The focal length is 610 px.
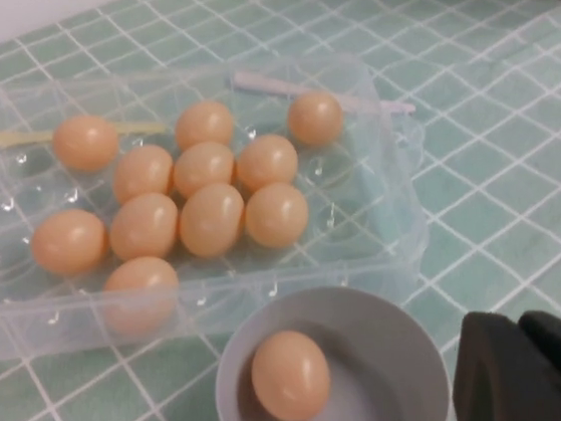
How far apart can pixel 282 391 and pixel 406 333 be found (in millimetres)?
79

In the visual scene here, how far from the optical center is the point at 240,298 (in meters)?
0.348

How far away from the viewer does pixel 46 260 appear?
39.3cm

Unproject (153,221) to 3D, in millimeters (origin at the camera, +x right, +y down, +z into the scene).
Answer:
(-83, 7, 400)

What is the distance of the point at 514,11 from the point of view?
63.3 cm

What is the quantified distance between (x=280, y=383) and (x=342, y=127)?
0.831 feet

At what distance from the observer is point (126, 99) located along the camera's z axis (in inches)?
19.95

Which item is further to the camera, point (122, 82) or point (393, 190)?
point (122, 82)

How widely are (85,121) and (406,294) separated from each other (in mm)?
279

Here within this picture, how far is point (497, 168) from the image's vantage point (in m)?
0.474

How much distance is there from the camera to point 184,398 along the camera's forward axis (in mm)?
356

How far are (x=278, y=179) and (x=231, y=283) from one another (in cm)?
12.0

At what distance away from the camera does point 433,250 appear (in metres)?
0.424

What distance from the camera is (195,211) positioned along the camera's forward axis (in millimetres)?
407

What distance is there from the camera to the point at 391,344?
345mm

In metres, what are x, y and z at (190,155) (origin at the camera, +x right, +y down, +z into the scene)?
(-0.065, -0.039, 0.438)

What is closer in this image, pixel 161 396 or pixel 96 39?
pixel 161 396

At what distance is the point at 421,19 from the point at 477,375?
1.941ft

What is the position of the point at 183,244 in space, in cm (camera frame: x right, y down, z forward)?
(-6.7, 2.4, 42.1)

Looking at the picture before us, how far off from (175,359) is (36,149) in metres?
0.247

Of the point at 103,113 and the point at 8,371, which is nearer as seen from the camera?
the point at 8,371

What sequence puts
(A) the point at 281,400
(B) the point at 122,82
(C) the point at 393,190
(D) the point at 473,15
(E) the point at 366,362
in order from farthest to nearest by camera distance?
(D) the point at 473,15 → (B) the point at 122,82 → (C) the point at 393,190 → (E) the point at 366,362 → (A) the point at 281,400

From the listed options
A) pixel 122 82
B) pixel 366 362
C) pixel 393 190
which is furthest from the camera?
pixel 122 82
